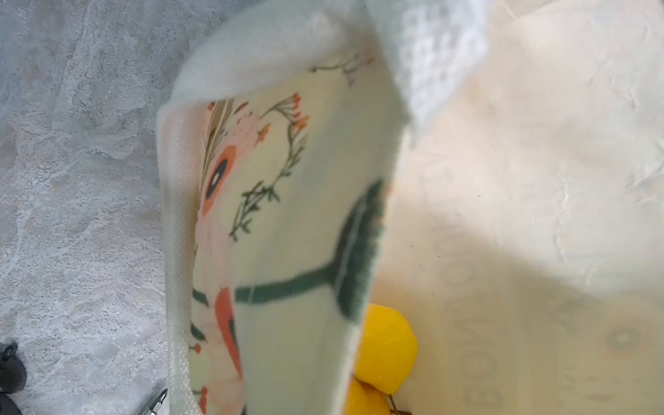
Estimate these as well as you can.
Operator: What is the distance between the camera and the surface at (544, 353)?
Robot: Around 10.4 inches.
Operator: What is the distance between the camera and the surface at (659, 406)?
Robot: Around 9.1 inches.
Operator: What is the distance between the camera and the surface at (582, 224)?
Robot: Around 10.3 inches.
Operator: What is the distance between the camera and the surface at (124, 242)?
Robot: Around 11.0 inches.
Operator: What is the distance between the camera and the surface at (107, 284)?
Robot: Around 10.5 inches.
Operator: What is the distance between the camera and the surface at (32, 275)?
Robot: Around 9.6 inches.
